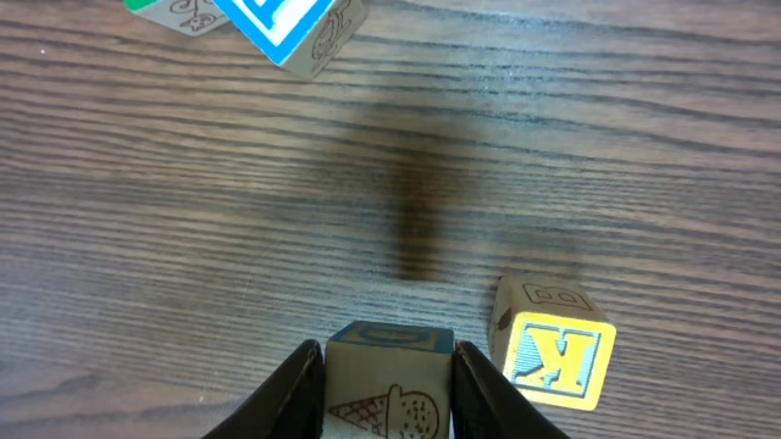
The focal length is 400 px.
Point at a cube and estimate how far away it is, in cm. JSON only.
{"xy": [552, 333], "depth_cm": 11.7}
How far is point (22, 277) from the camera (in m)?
0.174
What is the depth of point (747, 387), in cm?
14.4
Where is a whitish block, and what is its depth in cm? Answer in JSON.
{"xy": [190, 17], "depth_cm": 12.9}
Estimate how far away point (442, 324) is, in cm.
15.4
